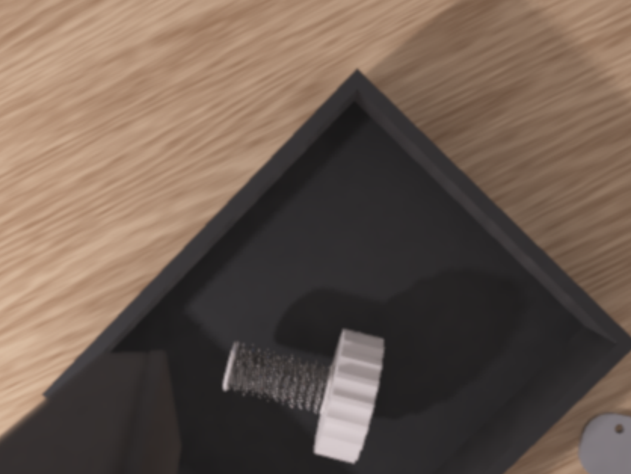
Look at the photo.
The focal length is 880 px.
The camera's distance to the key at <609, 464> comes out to 35.9 centimetres.
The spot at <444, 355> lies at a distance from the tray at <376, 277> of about 4.2 centimetres.
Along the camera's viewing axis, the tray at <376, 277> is 35.6 centimetres out.
